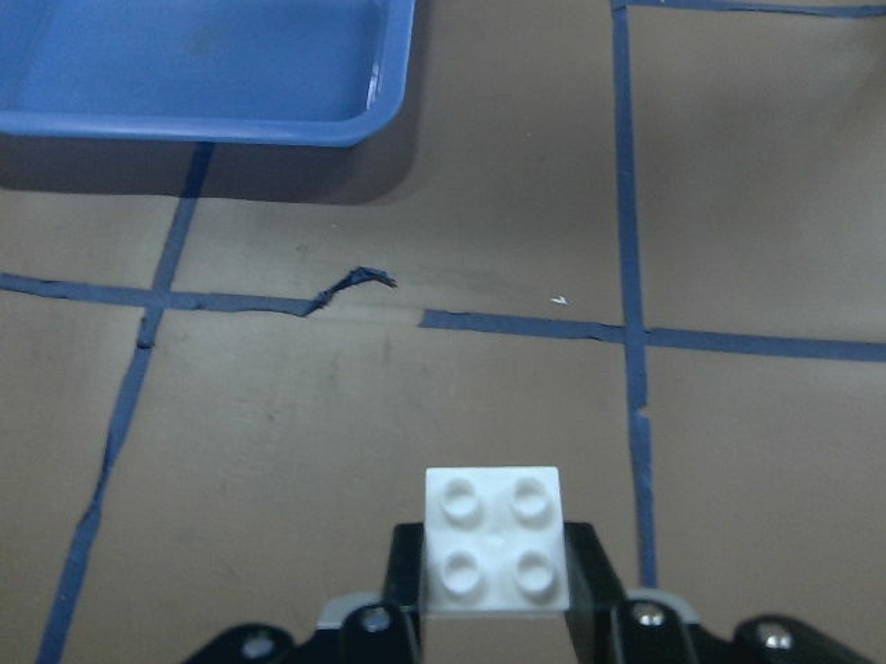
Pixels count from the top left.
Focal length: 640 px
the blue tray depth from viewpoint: 39.3cm
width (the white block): 3.1cm
